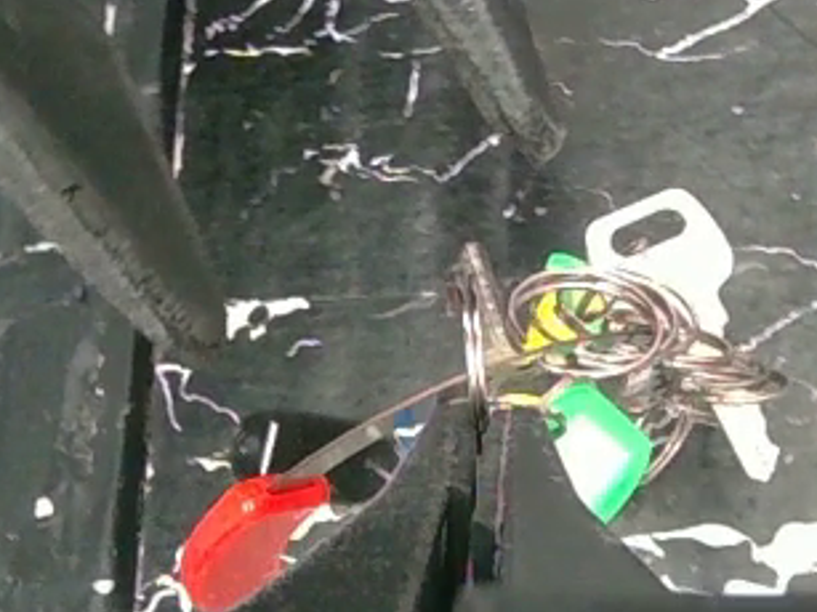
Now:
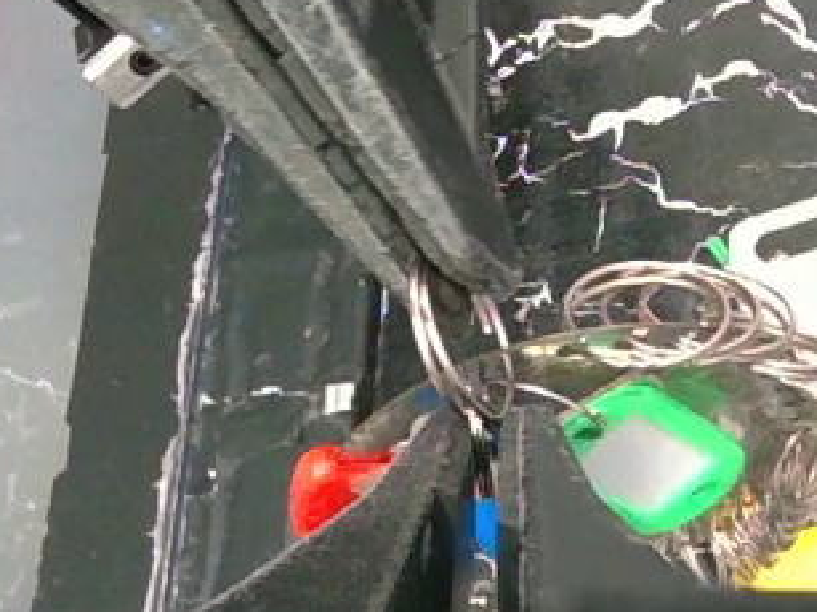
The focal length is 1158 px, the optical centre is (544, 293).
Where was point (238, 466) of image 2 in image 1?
[9, 327]
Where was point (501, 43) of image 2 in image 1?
out of view
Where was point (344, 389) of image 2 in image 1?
hidden
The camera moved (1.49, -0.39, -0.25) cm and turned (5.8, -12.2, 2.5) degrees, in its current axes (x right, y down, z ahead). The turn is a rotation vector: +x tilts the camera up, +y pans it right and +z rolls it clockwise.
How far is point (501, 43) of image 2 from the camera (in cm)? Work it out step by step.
Same point in image 1: out of view, so can't triangulate
Depth: about 37.2 cm
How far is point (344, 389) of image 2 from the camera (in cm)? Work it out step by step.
Same point in image 1: hidden, so can't triangulate
Depth: about 35.6 cm
